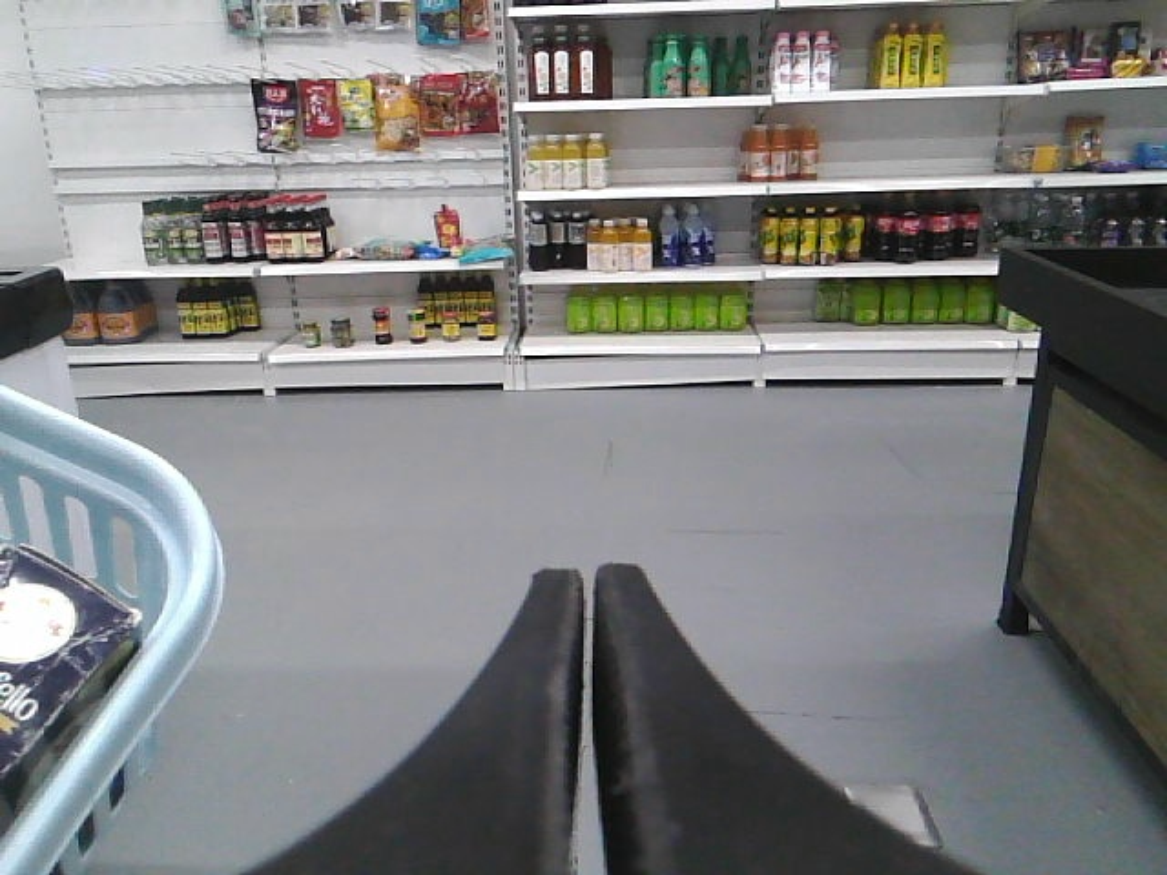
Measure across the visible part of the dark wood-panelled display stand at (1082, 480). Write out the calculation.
Real size ≈ 69.4 cm
Opposite edges: (1082, 250), (1082, 666)
Size in the image = 666 − 250 = 416 px
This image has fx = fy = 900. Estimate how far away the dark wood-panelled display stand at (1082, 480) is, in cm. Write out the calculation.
Depth = focal length × real size / size in the image = 900 × 69.4 / 416 = 150.1 cm
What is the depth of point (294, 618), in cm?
201.5
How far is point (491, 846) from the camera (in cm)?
6.0
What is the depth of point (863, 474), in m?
2.545
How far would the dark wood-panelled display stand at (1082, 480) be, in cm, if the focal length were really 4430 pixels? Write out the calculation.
Depth = focal length × real size / size in the image = 4430 × 69.4 / 416 = 739.0 cm
